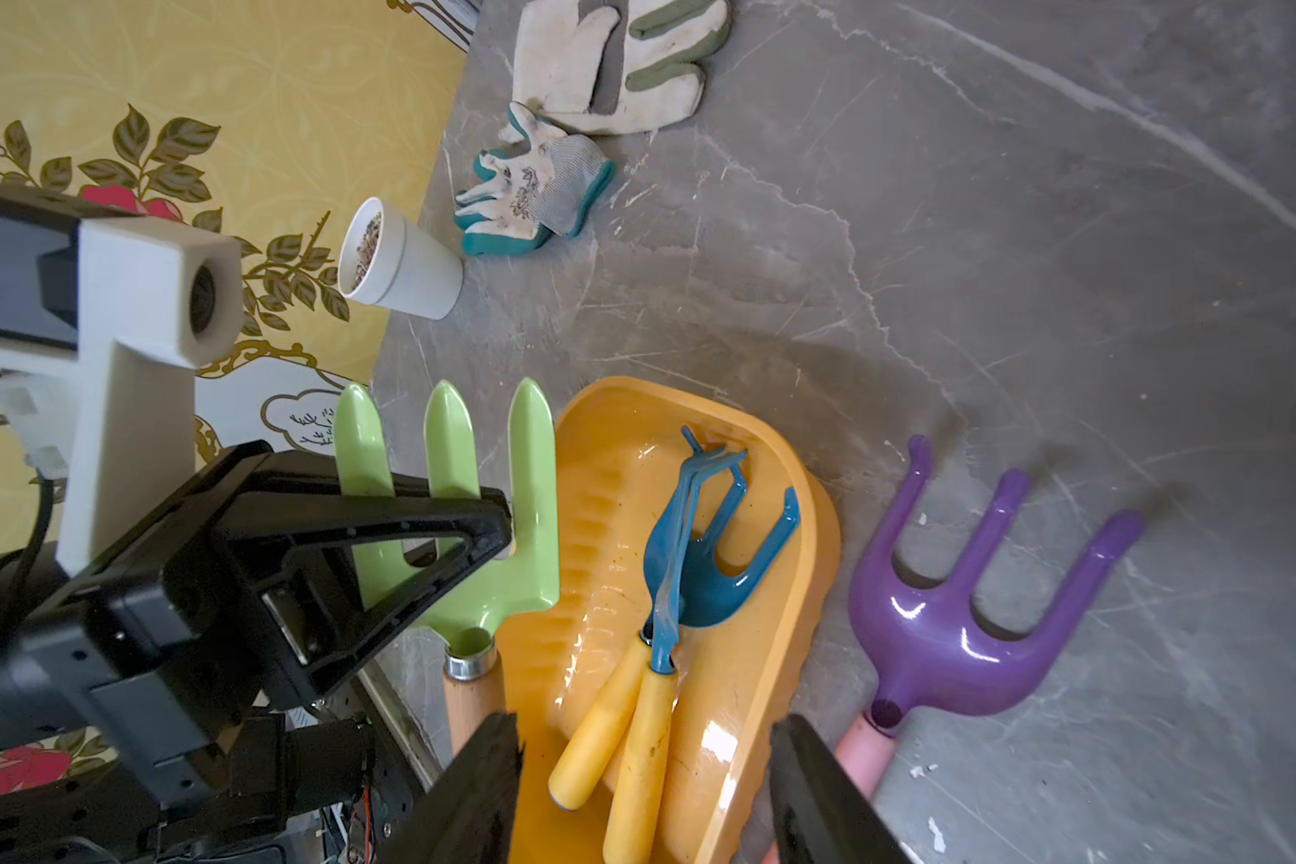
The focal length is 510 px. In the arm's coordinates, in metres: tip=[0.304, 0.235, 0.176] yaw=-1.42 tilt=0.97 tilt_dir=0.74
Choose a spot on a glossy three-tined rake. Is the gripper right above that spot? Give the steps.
Glossy three-tined rake: pixel (531, 505)
Where the gripper would land: (879, 672)
Offset right in the picture ≈ -0.084 m
Offset up in the picture ≈ 0.058 m
Picture right, in the arm's axes = (cos(yaw), sin(yaw)) = (cos(-1.42), sin(-1.42)) = (0.150, -0.989)
Picture up, in the arm's axes = (-sin(yaw), cos(yaw)) = (0.989, 0.150)
Move = offset right · picture right + offset up · picture up = -0.084 · (0.150, -0.989) + 0.058 · (0.989, 0.150) = (0.045, 0.092) m
Target = tip + move = (0.304, 0.235) + (0.045, 0.092) = (0.349, 0.327) m
Length of the move = √(0.045² + 0.092²) = 0.102 m
Lined up (within 0.02 m)? 0.102 ≥ 0.02, so no
